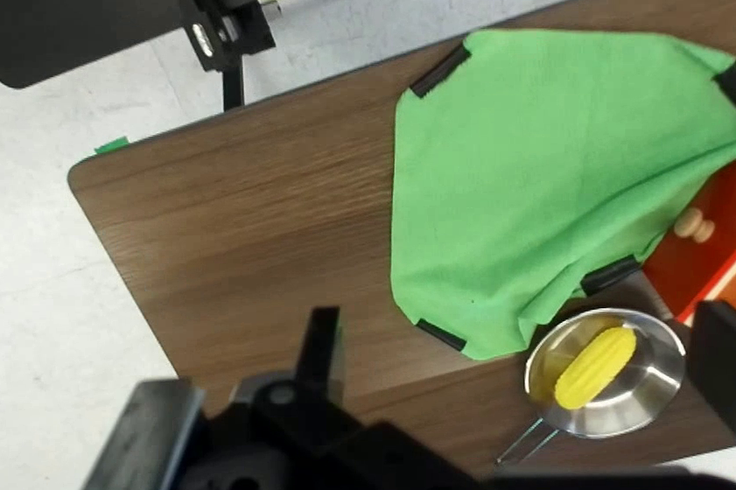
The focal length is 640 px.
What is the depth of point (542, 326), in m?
0.564
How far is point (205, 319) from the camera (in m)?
0.567
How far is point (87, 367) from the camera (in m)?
1.373
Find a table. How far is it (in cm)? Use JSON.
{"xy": [244, 231], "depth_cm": 52.8}
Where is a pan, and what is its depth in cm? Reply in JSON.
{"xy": [659, 387], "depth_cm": 58.6}
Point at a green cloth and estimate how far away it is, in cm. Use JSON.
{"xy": [533, 160], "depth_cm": 50.7}
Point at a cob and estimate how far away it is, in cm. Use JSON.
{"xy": [595, 368], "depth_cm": 56.2}
